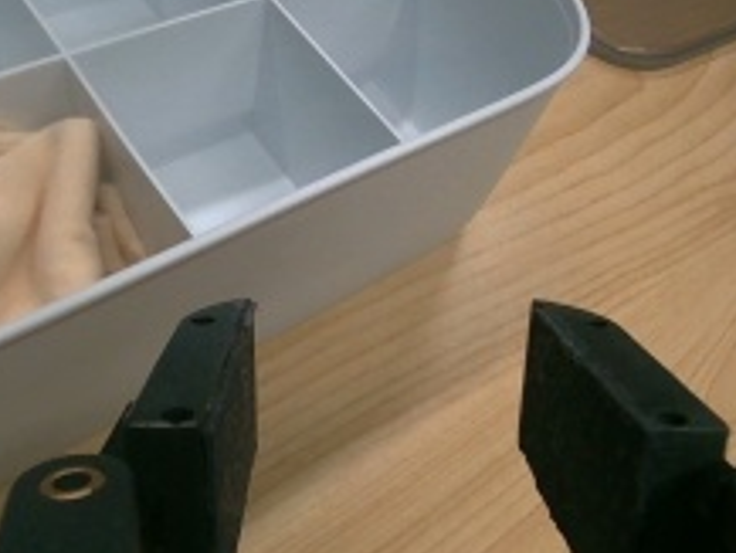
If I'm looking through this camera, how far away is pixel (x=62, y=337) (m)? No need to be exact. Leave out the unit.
0.13

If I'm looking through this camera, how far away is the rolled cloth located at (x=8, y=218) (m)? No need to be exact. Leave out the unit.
0.17

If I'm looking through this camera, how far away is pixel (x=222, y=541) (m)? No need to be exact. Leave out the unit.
0.08

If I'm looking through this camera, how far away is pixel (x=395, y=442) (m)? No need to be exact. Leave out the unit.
0.21

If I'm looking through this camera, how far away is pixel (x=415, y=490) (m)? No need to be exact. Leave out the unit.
0.20

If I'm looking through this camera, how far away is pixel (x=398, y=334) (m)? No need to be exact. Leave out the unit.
0.23

